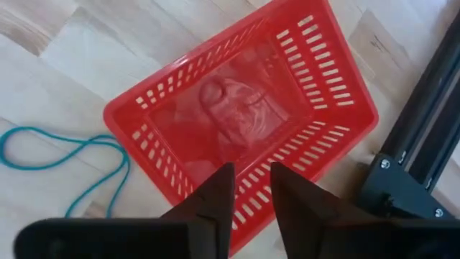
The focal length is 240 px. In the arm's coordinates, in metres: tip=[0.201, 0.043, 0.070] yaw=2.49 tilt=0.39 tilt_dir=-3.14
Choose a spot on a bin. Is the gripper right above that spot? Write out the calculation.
Bin: at (244, 119)
Going straight down, the gripper lands at: (211, 140)
Offset right in the picture ≈ 0.029 m
Offset up in the picture ≈ 0.017 m
Picture right, in the arm's axes = (cos(yaw), sin(yaw)) = (cos(2.49), sin(2.49)) = (-0.795, 0.606)
Picture up, in the arm's axes = (-sin(yaw), cos(yaw)) = (-0.606, -0.795)
Move = offset right × picture right + offset up × picture up = 0.029 × (-0.795, 0.606) + 0.017 × (-0.606, -0.795) = (-0.033, 0.004) m
Goal = tip + move = (0.201, 0.043) + (-0.033, 0.004) = (0.168, 0.047) m
Distance to move = √((-0.033)² + 0.004²) = 0.033 m
Lined up (within 0.02 m)? 0.033 ≥ 0.02, so no
